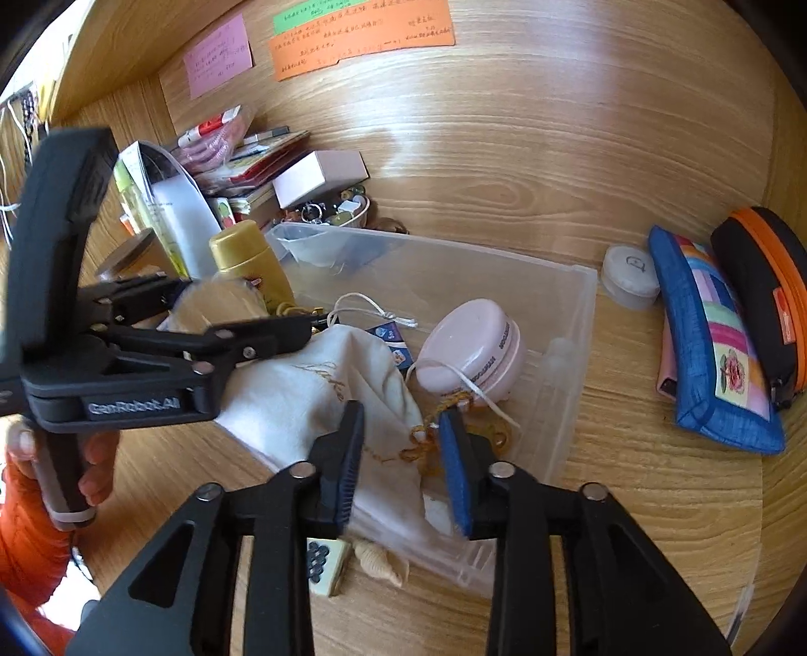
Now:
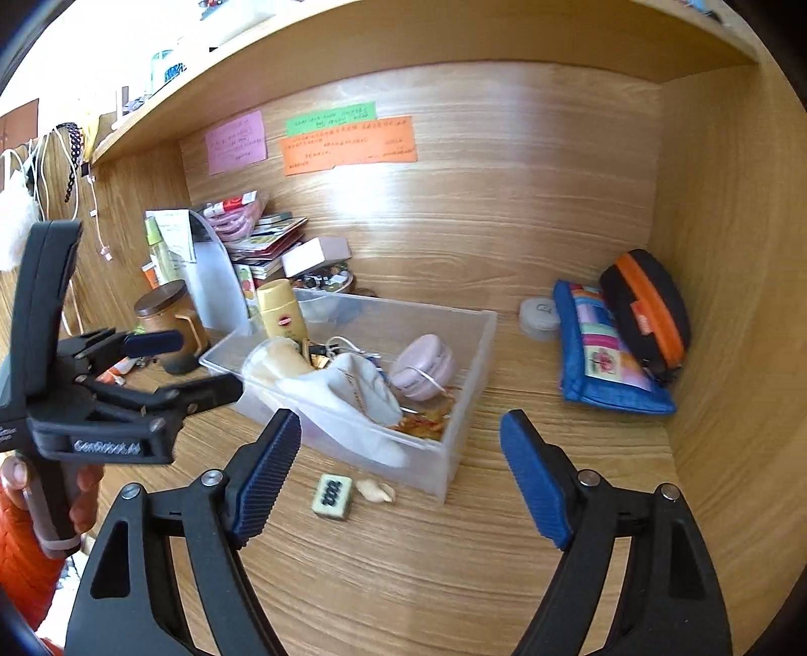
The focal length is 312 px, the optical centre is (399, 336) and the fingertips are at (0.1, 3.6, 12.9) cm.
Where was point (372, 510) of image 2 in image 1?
[374, 584]
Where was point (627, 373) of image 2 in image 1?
[753, 392]
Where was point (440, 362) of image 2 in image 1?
[503, 355]
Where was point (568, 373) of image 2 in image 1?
[691, 385]
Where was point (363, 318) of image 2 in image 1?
[385, 261]
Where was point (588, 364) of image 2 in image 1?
[718, 377]
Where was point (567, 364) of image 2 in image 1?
[688, 370]
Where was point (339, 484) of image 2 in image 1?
[325, 551]
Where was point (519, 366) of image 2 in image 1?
[599, 345]
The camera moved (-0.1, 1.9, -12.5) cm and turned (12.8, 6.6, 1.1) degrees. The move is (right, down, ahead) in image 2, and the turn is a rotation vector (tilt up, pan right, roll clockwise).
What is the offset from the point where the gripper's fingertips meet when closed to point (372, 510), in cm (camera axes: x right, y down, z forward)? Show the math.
Same point in image 1: (374, 584)
Lens distortion: too large to triangulate
Depth ≈ 21.6 cm
Right of the camera ≈ -2.1 cm
Down from the camera ≈ 13.6 cm
Offset = (right, down, depth) - fingertips = (-2.1, 13.6, 21.6) - (0.1, 3.6, 12.9) = (-2.2, 10.0, 8.7) cm
Between the fingers? no
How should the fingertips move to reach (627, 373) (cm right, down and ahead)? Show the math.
Same point in image 1: (753, 392)
Lens distortion: too large to triangulate
Depth ≈ 23.1 cm
Right of the camera ≈ 21.2 cm
Down from the camera ≈ 3.4 cm
Offset = (right, down, depth) - fingertips = (21.2, 3.4, 23.1) - (0.1, 3.6, 12.9) = (21.1, -0.2, 10.2) cm
Between the fingers? no
